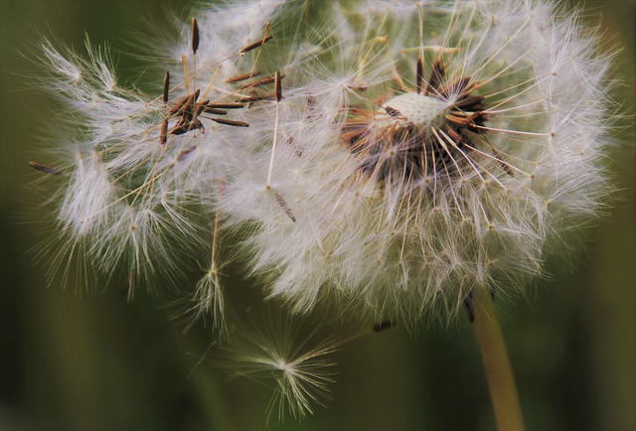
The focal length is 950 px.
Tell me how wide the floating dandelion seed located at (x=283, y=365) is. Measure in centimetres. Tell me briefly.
Around 1.0 cm across.

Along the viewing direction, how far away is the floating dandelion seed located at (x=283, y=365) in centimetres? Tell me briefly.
Estimated at 9.6 cm.

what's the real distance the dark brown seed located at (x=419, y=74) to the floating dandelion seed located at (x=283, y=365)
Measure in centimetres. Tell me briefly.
Just about 3.2 cm.

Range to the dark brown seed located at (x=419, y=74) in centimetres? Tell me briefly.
8.5 cm.

